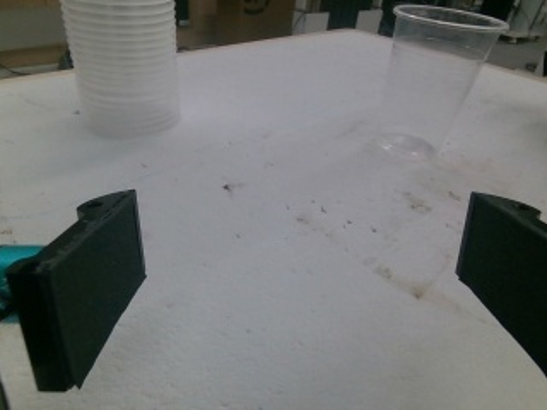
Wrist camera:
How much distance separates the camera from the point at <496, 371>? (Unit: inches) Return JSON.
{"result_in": 5.7}
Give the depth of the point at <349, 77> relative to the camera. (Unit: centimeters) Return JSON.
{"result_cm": 43.0}
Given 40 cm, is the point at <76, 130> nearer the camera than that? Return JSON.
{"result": true}
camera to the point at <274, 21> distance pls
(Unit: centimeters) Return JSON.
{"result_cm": 257.9}
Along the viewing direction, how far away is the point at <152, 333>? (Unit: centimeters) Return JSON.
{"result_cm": 14.3}
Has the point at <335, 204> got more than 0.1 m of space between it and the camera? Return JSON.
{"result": true}
